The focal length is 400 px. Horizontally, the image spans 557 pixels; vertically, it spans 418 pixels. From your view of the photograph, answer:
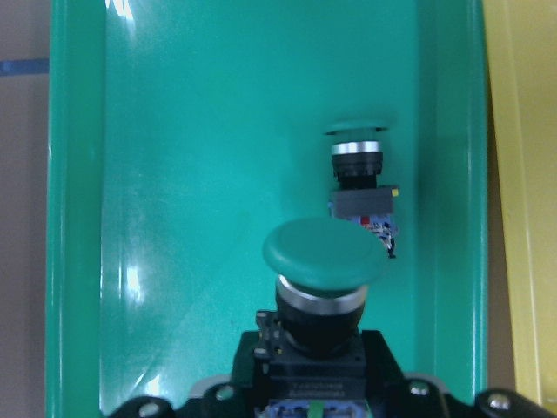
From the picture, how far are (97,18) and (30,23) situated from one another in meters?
0.045

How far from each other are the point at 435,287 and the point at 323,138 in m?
0.117

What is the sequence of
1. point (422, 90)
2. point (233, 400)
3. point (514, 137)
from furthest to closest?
point (422, 90), point (514, 137), point (233, 400)

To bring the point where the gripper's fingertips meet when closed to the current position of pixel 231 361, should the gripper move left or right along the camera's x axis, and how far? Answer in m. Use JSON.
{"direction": "left", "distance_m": 0.042}

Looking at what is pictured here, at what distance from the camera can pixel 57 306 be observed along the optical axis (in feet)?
0.781

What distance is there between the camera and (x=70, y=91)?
24.0cm

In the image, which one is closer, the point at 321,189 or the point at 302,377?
the point at 302,377

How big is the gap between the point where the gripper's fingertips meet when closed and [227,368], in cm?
11.3

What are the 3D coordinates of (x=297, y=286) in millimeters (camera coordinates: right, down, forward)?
(5, 23, 122)

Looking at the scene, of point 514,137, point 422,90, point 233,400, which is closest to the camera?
point 233,400

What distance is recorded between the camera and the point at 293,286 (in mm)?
122

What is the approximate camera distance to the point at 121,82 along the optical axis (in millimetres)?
256

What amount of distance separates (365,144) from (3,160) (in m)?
0.226

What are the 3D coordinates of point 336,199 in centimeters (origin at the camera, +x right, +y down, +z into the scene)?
(3.2, -0.5, 23.0)

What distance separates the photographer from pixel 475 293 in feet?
0.756

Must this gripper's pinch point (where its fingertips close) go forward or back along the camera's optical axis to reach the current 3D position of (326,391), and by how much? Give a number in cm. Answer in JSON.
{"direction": "back", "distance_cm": 4.8}

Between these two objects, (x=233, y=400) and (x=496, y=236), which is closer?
(x=233, y=400)

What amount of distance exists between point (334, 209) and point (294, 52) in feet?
0.340

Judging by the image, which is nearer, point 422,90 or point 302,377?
point 302,377

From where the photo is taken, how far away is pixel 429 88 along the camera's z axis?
0.254 meters

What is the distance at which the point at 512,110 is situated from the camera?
224 mm

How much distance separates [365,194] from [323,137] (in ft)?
0.165

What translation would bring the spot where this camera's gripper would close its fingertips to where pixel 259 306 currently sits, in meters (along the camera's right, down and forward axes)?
(-0.025, 0.004, 0.095)

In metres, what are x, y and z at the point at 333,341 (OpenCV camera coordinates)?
(0.017, 0.041, 0.126)

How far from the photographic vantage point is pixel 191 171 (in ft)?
0.838

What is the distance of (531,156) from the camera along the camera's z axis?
254 millimetres

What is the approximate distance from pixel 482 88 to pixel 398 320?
0.146m
